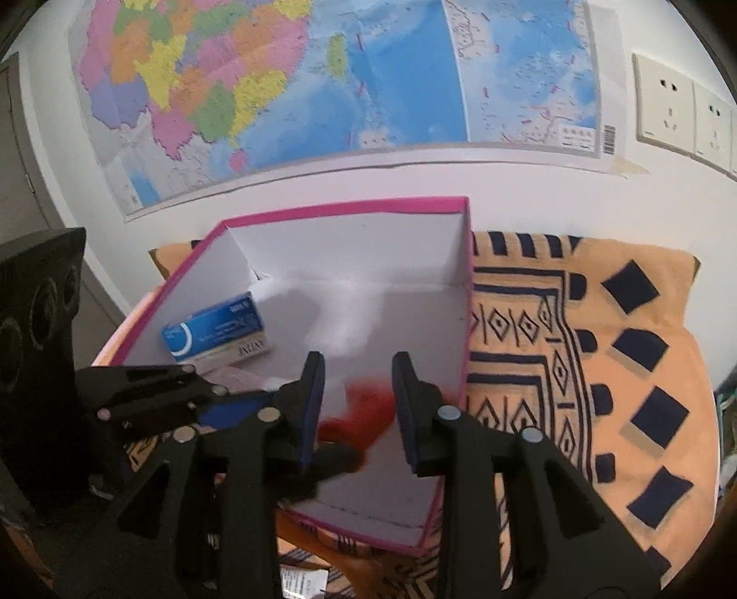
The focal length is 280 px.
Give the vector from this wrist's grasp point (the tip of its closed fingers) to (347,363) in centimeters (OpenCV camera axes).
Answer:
(-1.0, 3.2, 12.9)

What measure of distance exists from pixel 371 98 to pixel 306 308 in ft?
0.774

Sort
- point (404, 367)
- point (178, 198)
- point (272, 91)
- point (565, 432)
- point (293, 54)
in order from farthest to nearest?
1. point (178, 198)
2. point (272, 91)
3. point (293, 54)
4. point (565, 432)
5. point (404, 367)

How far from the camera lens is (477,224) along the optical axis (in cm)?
26.9

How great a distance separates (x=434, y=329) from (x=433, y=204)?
114mm

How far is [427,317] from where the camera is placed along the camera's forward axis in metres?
0.271

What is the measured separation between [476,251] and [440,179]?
79 mm

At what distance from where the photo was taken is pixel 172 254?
0.476 metres

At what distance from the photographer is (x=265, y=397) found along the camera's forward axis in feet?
0.402

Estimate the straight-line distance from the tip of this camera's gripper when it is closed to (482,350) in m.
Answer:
0.155

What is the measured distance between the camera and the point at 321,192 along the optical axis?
0.314 meters

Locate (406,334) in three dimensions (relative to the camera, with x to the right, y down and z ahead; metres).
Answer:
(0.046, 0.042, 0.264)

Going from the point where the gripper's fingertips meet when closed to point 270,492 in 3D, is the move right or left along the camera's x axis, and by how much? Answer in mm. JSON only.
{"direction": "left", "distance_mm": 21}

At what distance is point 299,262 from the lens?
13.32 inches

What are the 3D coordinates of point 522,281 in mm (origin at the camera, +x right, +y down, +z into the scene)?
(166, -8, 251)

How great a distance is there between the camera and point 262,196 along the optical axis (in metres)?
0.348

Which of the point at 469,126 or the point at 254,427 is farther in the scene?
the point at 469,126

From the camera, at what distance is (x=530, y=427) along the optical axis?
0.065m

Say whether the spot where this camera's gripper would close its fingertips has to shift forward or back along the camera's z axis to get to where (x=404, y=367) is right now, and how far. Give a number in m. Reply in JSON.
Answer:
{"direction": "back", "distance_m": 0.023}

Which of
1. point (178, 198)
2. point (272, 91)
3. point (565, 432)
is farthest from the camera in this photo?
point (178, 198)

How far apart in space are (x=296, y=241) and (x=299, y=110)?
5.79 inches

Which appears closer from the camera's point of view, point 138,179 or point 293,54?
point 293,54

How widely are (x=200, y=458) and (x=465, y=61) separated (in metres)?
0.289

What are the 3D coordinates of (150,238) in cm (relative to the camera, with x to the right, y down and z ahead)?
(-50.3, -12.3, 54.9)

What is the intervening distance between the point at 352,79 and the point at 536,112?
0.168 metres

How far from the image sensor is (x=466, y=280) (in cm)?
27.6

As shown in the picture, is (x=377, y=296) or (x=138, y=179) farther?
(x=138, y=179)
